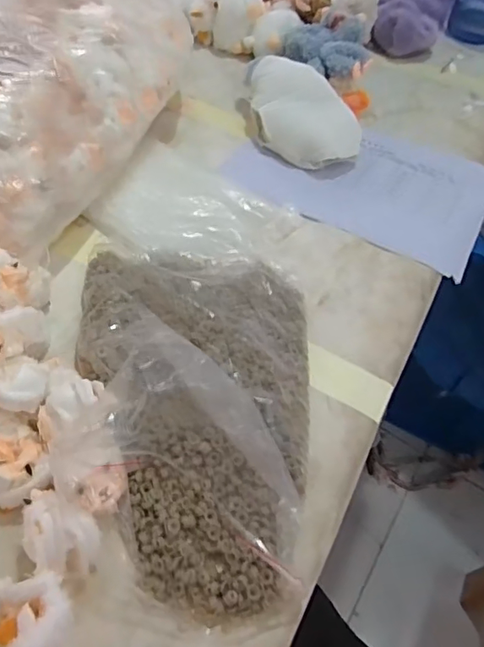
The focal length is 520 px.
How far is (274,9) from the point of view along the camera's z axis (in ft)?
2.628

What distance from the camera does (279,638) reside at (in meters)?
0.344

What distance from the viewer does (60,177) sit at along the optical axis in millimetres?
497

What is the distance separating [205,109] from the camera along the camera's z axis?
28.61 inches

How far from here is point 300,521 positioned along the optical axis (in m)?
0.387

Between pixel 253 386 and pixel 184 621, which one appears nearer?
pixel 184 621

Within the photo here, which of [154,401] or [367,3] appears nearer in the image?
[154,401]

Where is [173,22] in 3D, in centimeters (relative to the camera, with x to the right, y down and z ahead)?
(-8.9, -38.5, 64.5)

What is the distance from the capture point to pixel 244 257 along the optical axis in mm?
544

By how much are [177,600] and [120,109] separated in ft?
1.511

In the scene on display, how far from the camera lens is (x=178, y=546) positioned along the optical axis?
1.181 ft

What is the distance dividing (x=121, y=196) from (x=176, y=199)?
0.063 m

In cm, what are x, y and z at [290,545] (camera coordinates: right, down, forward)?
(3.3, 15.5, 37.3)

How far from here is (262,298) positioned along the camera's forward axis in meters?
0.491

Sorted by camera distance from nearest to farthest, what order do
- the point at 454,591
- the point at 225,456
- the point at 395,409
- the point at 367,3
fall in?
the point at 225,456
the point at 367,3
the point at 454,591
the point at 395,409

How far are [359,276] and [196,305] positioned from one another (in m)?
0.186

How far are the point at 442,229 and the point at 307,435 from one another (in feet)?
1.074

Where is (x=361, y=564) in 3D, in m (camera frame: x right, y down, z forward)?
(0.229, 0.473, 1.063)

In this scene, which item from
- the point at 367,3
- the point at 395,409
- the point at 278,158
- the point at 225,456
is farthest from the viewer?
the point at 395,409

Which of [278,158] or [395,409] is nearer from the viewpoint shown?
[278,158]

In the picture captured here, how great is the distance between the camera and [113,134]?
0.528m

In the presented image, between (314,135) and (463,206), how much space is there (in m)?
0.194

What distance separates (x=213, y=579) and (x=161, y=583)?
3.5cm
